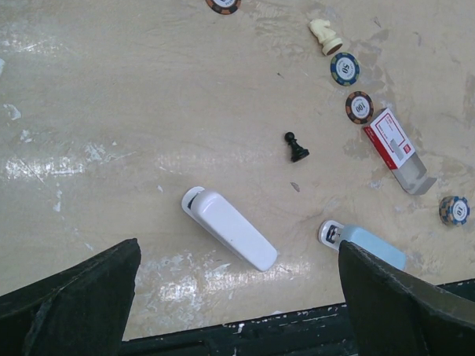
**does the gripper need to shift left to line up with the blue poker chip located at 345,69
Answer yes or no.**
No

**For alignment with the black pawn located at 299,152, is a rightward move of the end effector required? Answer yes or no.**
Yes

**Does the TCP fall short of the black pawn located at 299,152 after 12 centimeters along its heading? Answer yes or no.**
Yes

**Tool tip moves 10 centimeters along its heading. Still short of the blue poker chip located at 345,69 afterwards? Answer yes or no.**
Yes

